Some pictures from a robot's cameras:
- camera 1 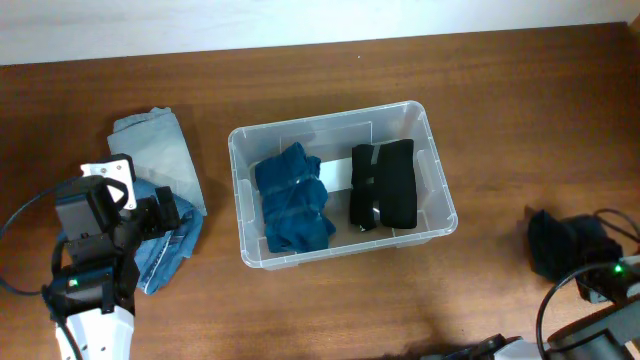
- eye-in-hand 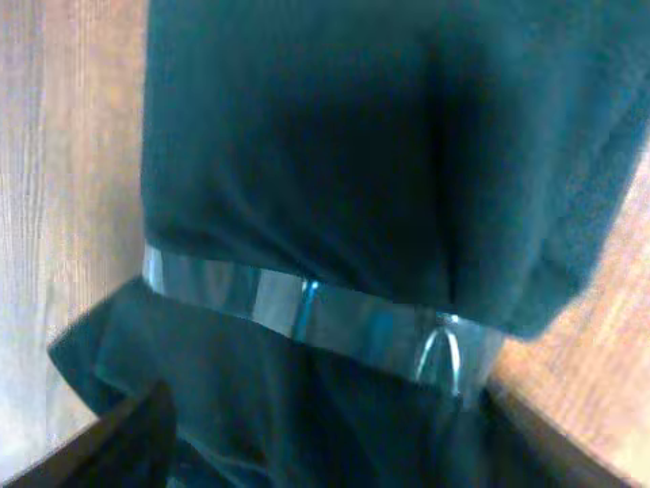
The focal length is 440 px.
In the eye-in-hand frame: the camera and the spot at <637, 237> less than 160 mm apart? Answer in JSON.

{"estimate": true}

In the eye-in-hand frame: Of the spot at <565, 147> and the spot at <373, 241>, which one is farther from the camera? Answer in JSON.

{"estimate": "spot at <373, 241>"}

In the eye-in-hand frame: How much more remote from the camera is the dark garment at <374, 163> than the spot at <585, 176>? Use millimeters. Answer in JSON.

{"estimate_mm": 20}

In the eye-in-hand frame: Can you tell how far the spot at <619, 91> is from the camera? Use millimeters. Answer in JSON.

{"estimate_mm": 80}

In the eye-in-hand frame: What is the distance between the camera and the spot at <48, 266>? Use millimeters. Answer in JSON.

{"estimate_mm": 209}

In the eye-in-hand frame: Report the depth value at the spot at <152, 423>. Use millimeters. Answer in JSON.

{"estimate_mm": 81}

